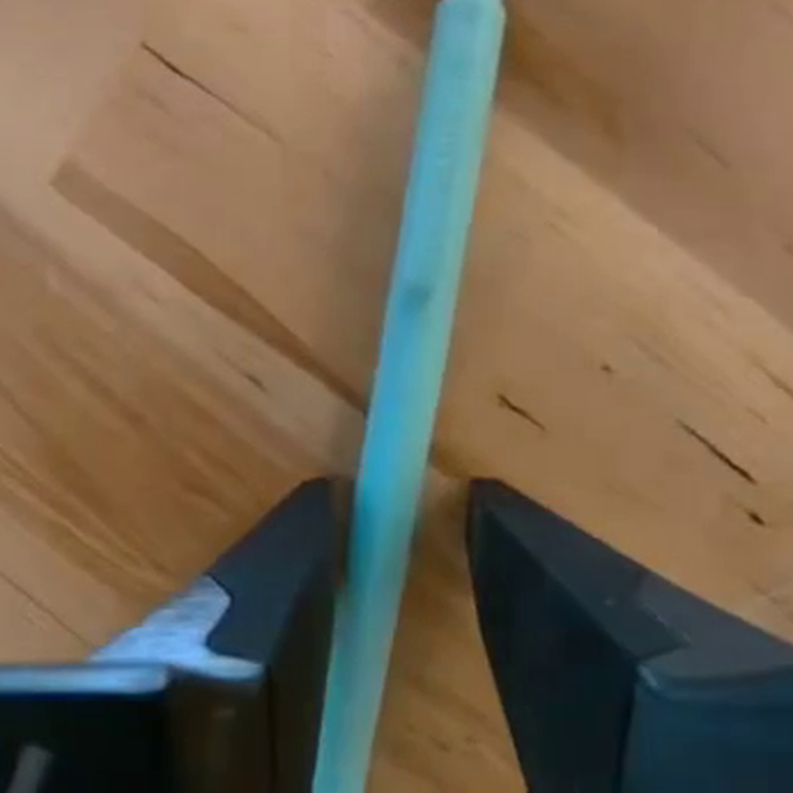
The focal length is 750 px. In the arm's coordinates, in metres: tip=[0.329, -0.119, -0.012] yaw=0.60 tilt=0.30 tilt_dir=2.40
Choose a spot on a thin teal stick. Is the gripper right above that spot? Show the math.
Thin teal stick: pixel (412, 311)
Where the gripper would land: (412, 505)
Offset right in the picture ≈ 0.000 m
Offset up in the picture ≈ 0.028 m
Picture right, in the arm's axes = (cos(yaw), sin(yaw)) = (cos(0.60), sin(0.60)) = (0.825, 0.565)
Picture up, in the arm's axes = (-sin(yaw), cos(yaw)) = (-0.565, 0.825)
Move = offset right * picture right + offset up * picture up = 0.000 * (0.825, 0.565) + 0.028 * (-0.565, 0.825) = (-0.016, 0.023) m
Target = tip + move = (0.329, -0.119) + (-0.016, 0.023) = (0.313, -0.096) m
Distance to move = sqrt((-0.016)^2 + 0.023^2) = 0.028 m
Lined up (within 0.02 m)? 0.028 >= 0.02, so no
